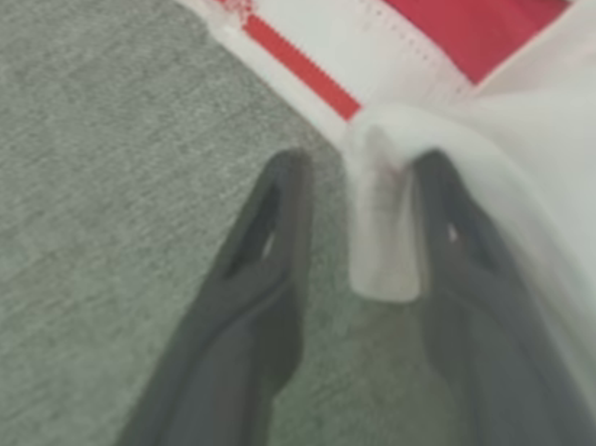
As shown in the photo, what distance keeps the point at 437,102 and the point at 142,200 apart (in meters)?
0.054

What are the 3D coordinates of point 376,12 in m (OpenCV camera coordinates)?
(0.014, -0.037, 0.121)

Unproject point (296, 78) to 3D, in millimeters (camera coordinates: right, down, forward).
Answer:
(0, -25, 124)

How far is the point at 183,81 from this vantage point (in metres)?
0.133

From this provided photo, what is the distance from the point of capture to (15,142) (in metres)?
0.143

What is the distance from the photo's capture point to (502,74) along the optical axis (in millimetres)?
111

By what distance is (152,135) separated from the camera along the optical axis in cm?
13.3

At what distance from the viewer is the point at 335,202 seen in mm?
117

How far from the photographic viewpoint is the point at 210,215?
12.5 centimetres

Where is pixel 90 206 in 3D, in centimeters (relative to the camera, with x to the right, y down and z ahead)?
(-3.6, -0.3, 13.4)

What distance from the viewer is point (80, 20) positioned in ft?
0.476

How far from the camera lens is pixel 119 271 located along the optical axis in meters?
0.129

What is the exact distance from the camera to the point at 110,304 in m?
0.128

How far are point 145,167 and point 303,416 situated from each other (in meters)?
0.051
